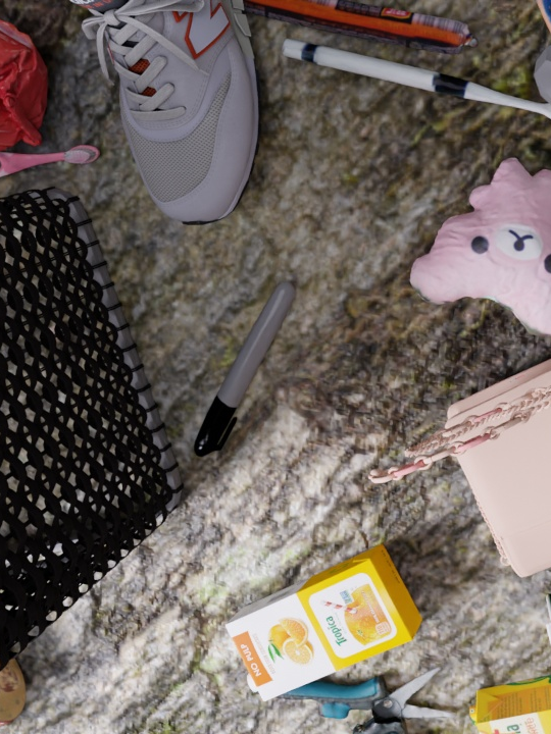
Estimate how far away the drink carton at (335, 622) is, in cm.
64.0
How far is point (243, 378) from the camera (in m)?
0.620
